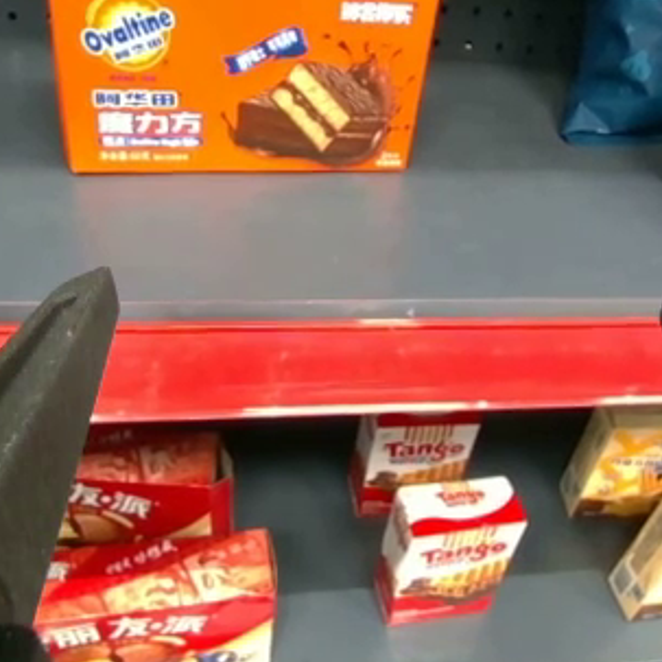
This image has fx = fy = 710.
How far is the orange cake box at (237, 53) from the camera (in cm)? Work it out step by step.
True size ≈ 17.2 cm
Endpoints: (55, 53), (429, 53)
Apparent size = 429 - 55 = 374 px
Depth = focal length * true size / apparent size = 710 * 17.2 / 374 = 32.7 cm
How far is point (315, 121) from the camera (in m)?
0.36
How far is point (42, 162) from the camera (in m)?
0.35
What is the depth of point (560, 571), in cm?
65.2
